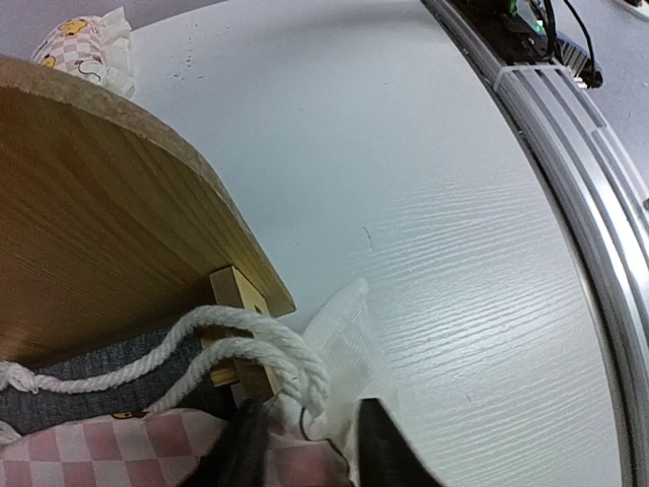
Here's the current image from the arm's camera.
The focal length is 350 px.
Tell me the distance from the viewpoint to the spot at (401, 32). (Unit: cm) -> Roughly 32.2 cm.
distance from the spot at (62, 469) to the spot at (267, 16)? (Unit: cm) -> Roughly 45.3 cm.
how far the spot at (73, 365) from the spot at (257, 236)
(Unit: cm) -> Roughly 14.5 cm.
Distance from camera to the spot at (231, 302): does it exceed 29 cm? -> Nope.
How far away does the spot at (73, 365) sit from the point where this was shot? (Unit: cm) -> Roughly 12.9 cm.
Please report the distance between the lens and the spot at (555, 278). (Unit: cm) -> Roughly 20.3 cm.
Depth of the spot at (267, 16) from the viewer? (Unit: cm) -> Roughly 35.5 cm.
